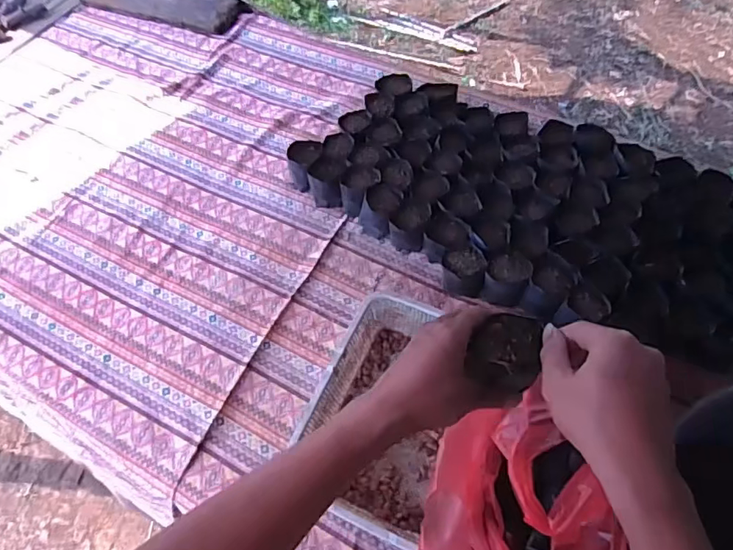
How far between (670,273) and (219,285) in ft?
2.273

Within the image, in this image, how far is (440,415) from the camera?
1.293ft

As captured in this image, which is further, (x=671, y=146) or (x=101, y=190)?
(x=671, y=146)

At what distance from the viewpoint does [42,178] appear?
3.185 ft

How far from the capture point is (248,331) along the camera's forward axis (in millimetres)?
791

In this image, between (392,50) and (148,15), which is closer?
(148,15)

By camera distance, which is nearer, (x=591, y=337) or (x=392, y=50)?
(x=591, y=337)

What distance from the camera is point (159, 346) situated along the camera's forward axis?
0.790 m

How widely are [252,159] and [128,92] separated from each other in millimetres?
364

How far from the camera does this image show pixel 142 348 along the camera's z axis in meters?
0.789

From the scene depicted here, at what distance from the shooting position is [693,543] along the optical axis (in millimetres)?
301

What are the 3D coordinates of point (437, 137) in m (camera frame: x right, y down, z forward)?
(0.126, -0.246, 0.895)

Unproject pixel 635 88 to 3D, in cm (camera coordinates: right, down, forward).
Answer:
(129.4, -89.7, 241.6)

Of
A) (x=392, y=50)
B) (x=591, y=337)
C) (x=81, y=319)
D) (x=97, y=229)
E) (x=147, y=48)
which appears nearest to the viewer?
(x=591, y=337)

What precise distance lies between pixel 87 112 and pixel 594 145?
102.2cm

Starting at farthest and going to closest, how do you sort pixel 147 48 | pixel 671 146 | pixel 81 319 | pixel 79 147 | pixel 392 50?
pixel 392 50
pixel 671 146
pixel 147 48
pixel 79 147
pixel 81 319

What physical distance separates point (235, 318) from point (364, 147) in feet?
1.216

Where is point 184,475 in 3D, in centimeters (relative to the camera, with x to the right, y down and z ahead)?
(-24.7, 27.1, 68.7)

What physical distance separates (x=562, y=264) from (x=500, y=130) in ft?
0.947

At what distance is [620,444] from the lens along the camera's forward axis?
32.5 centimetres

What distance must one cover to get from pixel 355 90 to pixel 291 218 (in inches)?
13.85

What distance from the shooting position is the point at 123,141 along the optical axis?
1009 mm

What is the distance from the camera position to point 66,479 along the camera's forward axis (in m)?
1.479
